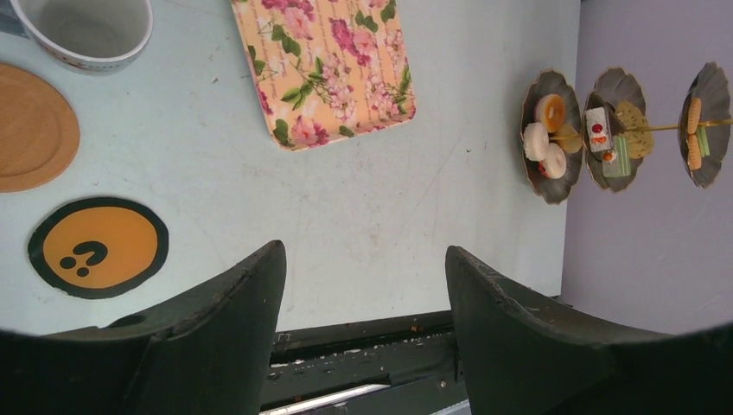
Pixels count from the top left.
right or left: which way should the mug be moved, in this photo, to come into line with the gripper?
Right
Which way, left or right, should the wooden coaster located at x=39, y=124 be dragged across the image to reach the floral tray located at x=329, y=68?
Right
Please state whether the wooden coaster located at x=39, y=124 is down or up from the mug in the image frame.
Down
